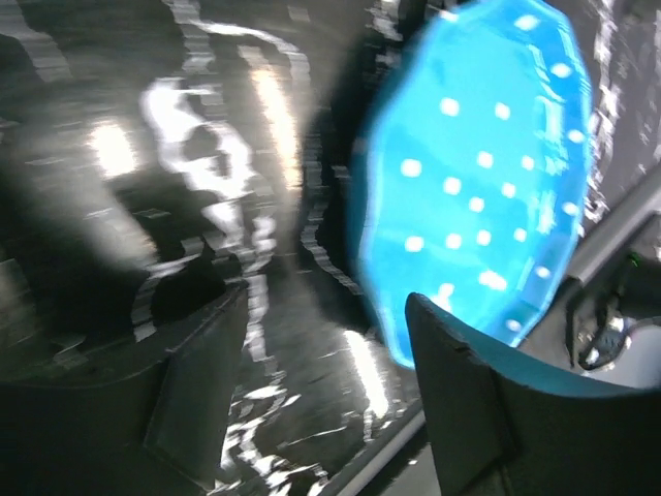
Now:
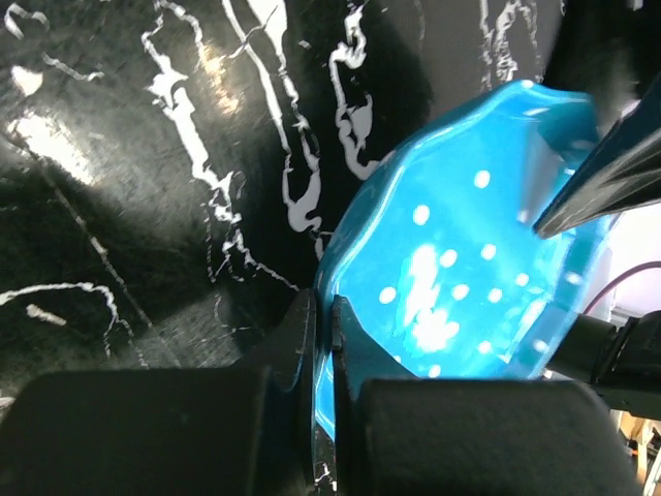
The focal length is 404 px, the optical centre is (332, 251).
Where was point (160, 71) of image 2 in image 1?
out of view
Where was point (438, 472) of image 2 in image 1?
on the gripper
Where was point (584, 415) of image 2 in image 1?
on the gripper
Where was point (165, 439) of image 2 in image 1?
on the gripper
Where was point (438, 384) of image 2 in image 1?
on the gripper
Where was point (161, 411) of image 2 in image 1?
on the gripper
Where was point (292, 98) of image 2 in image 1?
out of view
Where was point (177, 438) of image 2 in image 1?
on the gripper
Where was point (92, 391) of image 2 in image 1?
on the gripper
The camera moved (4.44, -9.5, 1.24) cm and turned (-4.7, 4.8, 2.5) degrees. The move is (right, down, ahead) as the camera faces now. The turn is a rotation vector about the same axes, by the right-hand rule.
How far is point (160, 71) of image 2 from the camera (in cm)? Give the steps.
In image 1: out of view, so can't triangulate
Depth by eye ≈ 12.2 cm
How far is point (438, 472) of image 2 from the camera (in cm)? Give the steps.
In image 1: it moves with the camera, so can't triangulate
Depth by eye ≈ 3.5 cm
